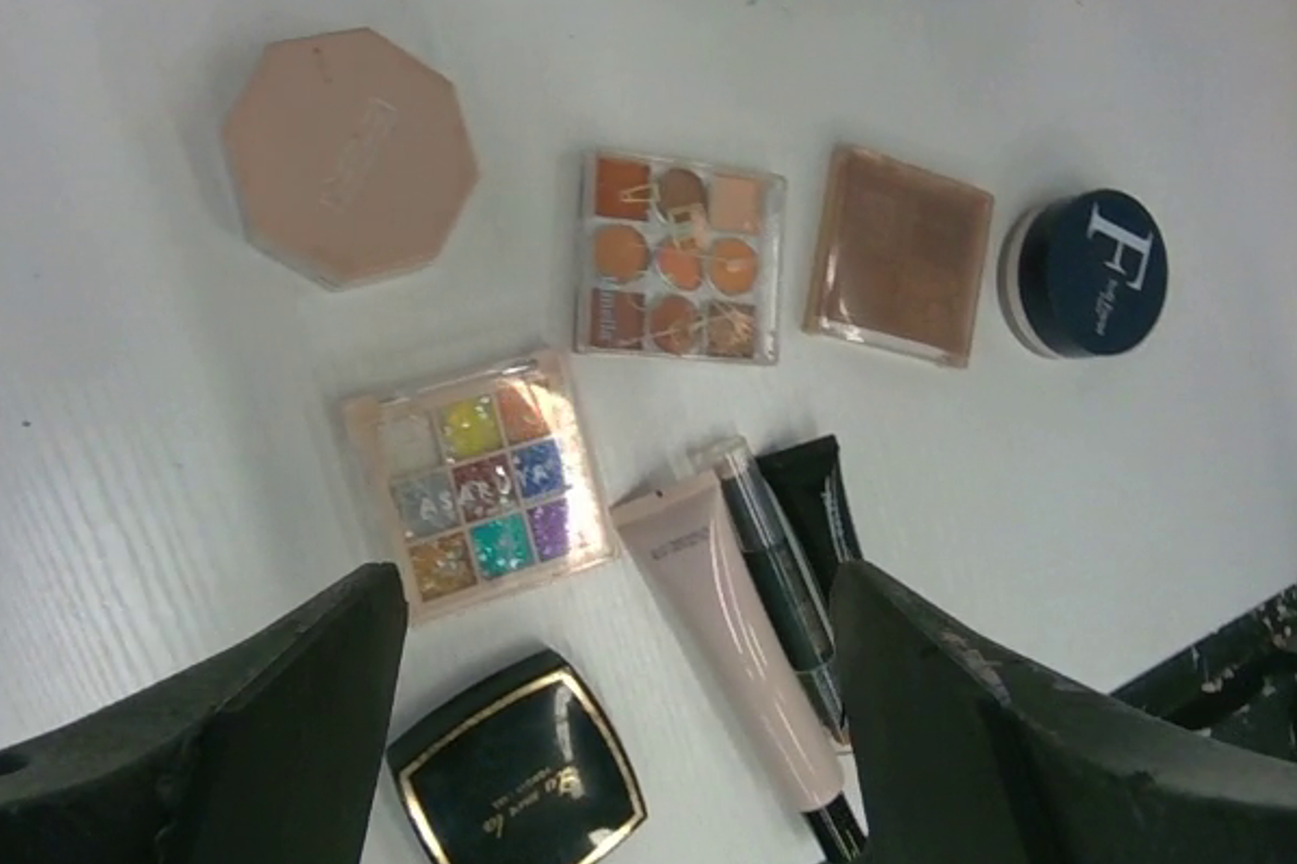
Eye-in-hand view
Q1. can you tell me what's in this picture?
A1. several makeup items, including palettes, compacts and tubes, are spread on a white surface with dark gripper fingers at the bottom.

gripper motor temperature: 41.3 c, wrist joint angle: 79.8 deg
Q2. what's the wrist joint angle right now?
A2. 79.8 degrees

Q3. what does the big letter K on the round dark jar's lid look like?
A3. it's an F, not a K, printed in white

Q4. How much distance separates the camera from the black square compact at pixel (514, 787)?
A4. I'd say 28.4 cm.

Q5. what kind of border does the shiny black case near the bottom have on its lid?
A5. it has a thin gold line running around the edge of the lid.

